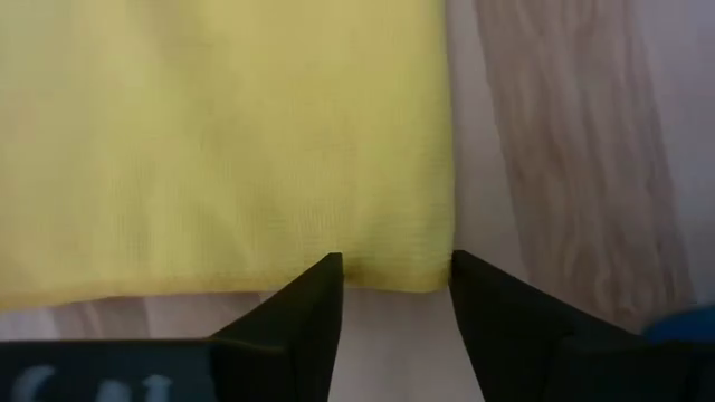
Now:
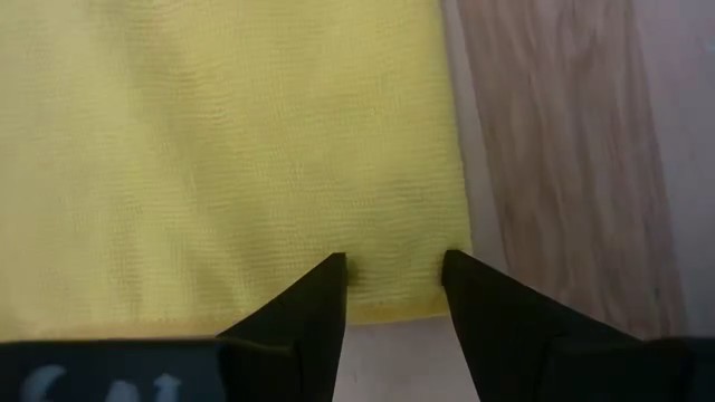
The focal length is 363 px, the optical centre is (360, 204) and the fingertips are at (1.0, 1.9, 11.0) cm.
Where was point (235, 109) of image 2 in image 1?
[252, 80]
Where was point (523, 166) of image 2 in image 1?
[531, 129]
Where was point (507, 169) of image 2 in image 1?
[516, 131]
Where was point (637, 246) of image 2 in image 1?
[641, 206]
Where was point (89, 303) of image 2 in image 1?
[97, 260]
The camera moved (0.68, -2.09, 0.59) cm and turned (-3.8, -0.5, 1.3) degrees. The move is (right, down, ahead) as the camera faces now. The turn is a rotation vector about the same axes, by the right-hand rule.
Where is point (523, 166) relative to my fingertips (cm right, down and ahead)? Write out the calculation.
Same point in image 1: (531, 129)
Lens distortion: small
With the camera's turn undone = (531, 129) rotated by (3.8, 0.5, -1.3) degrees = (536, 99)
Parallax in y = 99 - 166 = -67 px
Pixels from centre = 99 - 204 = -105 px
Depth = (focal length * move down - pixels from centre * move ahead) / parallax = (363 * (-2.09) - (-105) * 0.59) / (-67) = (-758.67 - (-61.95)) / (-67) = -696.72 / (-67) = 10.4 cm
Right of the camera = (x - centre x) * depth / focal length = (523 - 360) * 10.4 / 363 = 4.7 cm
Down from the camera = (y - centre y) * depth / focal length = (166 - 204) * 10.4 / 363 = -1.1 cm
From the fingertips = (right, down, depth) - fingertips = (4.7, -1.1, 10.4) - (1.0, 1.9, 11.0) = (3.7, -3.0, -0.6) cm
Between the fingers? no
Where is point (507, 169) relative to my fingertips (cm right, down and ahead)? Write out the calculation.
Same point in image 1: (516, 131)
Lens distortion: small
With the camera's turn undone = (516, 131) rotated by (3.8, 0.5, -1.3) degrees = (520, 102)
Parallax in y = 102 - 169 = -67 px
Pixels from centre = 102 - 204 = -102 px
Depth = (focal length * move down - pixels from centre * move ahead) / parallax = (363 * (-2.09) - (-102) * 0.59) / (-67) = (-758.67 - (-60.18)) / (-67) = -698.49 / (-67) = 10.4 cm
Right of the camera = (x - centre x) * depth / focal length = (507 - 360) * 10.4 / 363 = 4.2 cm
Down from the camera = (y - centre y) * depth / focal length = (169 - 204) * 10.4 / 363 = -1.0 cm
From the fingertips = (right, down, depth) - fingertips = (4.2, -1.0, 10.4) - (1.0, 1.9, 11.0) = (3.2, -2.9, -0.6) cm
Between the fingers? no
